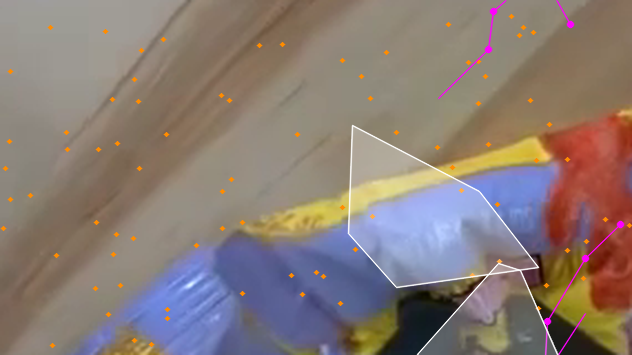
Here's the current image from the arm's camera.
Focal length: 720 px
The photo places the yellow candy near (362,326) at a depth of 11.3 cm.
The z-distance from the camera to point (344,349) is 11.6 cm.
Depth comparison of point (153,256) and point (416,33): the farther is point (153,256).
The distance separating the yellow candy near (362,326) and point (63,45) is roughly 6.9 cm.
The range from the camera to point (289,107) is 11.8 cm.
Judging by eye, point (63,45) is 12.8 cm from the camera.
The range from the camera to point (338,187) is 11.9 cm.
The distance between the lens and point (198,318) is 12.7 cm.
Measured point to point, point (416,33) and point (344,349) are 5.1 cm apart.
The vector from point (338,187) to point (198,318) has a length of 3.4 cm.
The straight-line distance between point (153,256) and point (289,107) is 4.0 cm.
